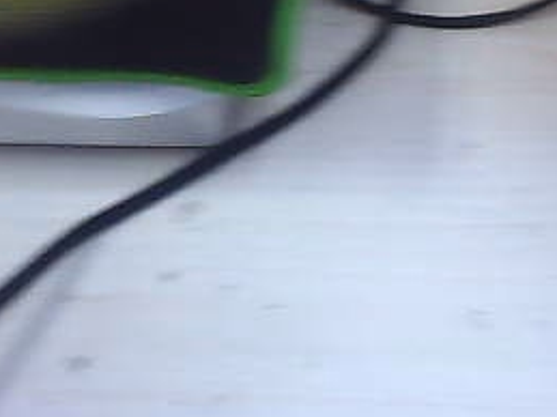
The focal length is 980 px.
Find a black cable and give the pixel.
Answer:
[100,224]

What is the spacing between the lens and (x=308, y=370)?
0.912 ft

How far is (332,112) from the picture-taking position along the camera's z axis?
1.202 feet

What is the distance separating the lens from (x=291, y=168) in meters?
0.34

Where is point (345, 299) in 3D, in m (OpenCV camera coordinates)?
(0.020, 0.027, 0.296)

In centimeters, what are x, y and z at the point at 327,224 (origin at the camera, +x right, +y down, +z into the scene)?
(1.6, 0.5, 32.1)

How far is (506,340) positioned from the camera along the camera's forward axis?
281mm

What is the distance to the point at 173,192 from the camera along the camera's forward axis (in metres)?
0.33

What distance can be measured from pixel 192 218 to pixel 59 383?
70mm

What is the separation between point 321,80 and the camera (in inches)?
15.06

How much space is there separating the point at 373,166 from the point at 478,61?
0.08 metres

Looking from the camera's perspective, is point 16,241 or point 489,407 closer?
point 489,407

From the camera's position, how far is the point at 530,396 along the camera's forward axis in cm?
26.7

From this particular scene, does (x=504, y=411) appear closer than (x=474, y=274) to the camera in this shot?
Yes

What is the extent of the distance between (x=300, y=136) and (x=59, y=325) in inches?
4.34

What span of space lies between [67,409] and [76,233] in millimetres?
66

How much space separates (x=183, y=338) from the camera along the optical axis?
28.9 cm
